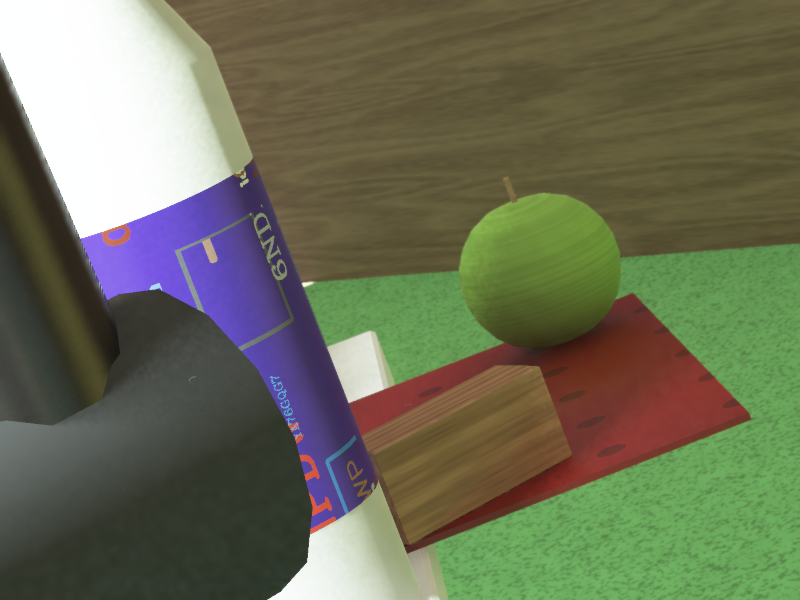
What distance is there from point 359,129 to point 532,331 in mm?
4220

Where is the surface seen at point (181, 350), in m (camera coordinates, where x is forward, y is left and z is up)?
(0.782, 0.053, -0.012)

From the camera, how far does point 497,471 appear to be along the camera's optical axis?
1082 millimetres

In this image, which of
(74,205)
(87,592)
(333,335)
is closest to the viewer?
(87,592)

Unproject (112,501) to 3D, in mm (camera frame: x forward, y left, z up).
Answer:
(755, 68, -48)

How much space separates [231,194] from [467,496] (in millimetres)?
165

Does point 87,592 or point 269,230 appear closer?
point 87,592

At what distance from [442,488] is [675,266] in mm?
3772

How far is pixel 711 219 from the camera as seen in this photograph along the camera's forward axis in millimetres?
4803

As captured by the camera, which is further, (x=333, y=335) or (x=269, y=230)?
(x=333, y=335)

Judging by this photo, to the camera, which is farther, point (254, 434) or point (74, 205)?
point (74, 205)

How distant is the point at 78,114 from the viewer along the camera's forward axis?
946mm

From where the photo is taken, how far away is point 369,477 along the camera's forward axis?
99.8cm

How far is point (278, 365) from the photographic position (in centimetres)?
97.1

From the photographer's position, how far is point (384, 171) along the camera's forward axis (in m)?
5.444

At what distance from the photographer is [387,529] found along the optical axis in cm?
100.0

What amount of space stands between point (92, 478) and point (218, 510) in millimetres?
35

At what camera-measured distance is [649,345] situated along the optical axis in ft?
3.966

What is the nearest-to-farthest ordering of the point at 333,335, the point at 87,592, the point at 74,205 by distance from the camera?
the point at 87,592 → the point at 74,205 → the point at 333,335

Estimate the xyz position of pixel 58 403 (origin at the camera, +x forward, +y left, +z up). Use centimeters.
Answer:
(76.0, 8.1, -2.5)

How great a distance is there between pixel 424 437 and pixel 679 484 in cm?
267.4

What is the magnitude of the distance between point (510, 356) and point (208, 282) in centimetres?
33.3

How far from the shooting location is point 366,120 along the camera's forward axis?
17.790 ft
